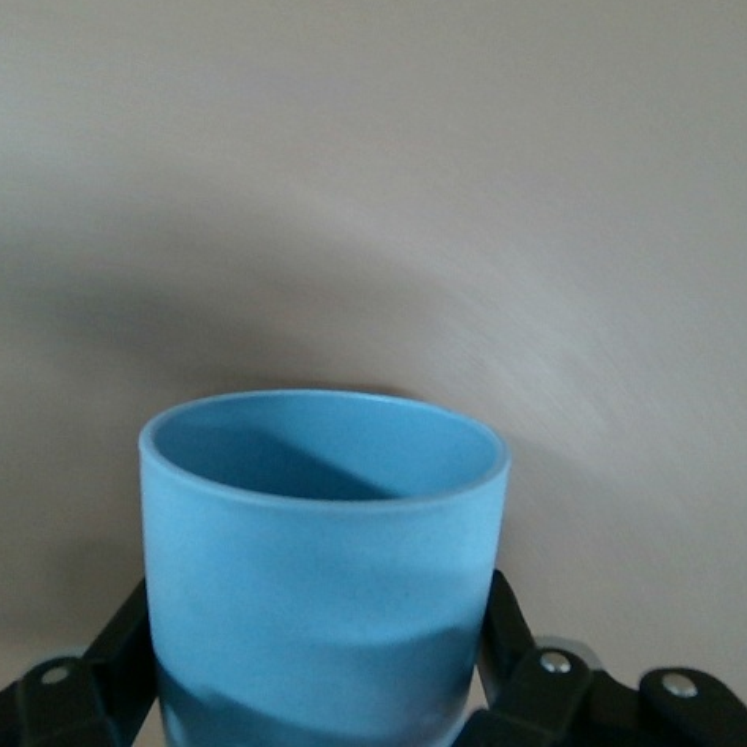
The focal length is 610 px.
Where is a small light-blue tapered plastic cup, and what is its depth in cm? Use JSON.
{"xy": [322, 525], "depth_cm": 9.9}
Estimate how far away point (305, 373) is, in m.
0.17
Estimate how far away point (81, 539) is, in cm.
17.9
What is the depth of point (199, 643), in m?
0.11
